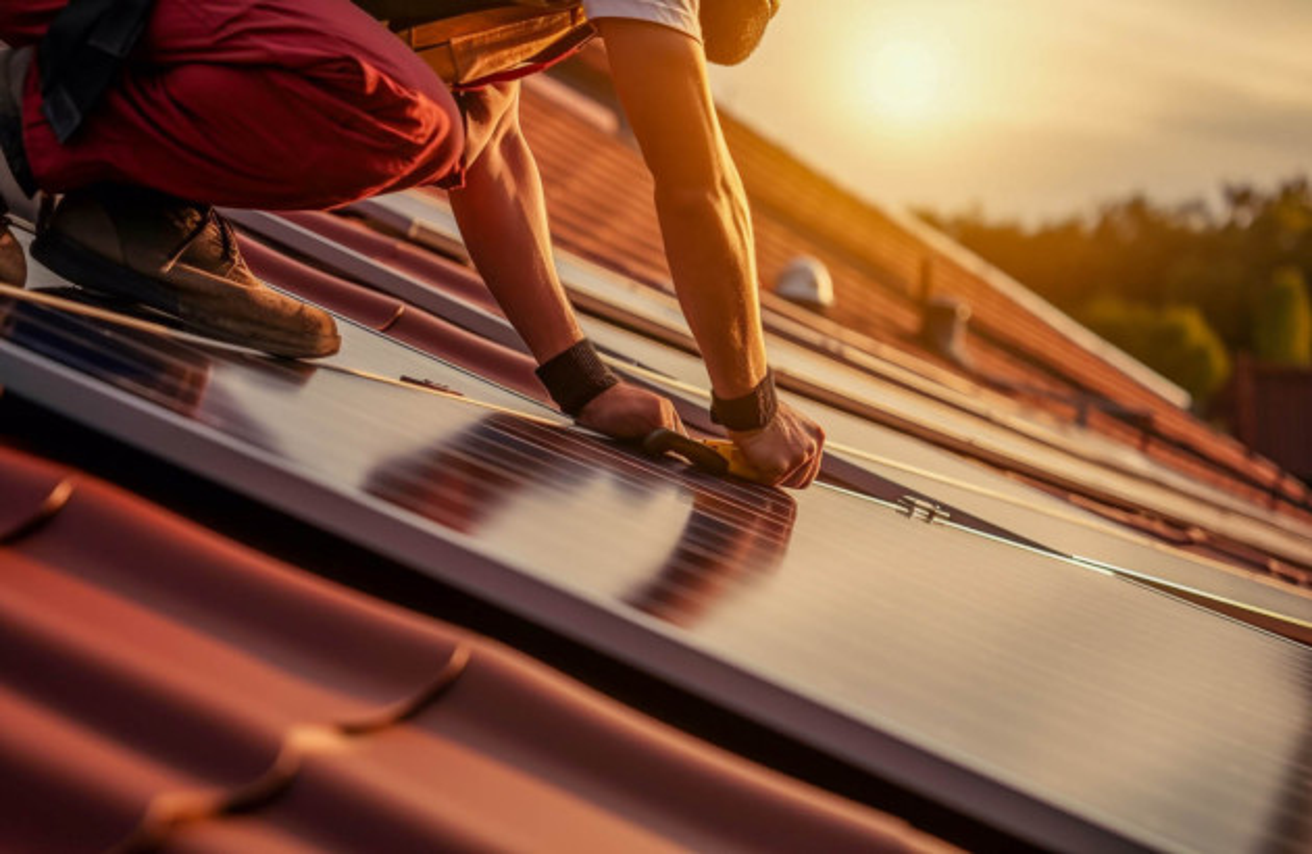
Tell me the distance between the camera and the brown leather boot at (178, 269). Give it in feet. 6.3 feet
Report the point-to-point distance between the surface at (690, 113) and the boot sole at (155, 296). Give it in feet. 1.7 feet
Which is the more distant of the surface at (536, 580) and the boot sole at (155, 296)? the boot sole at (155, 296)
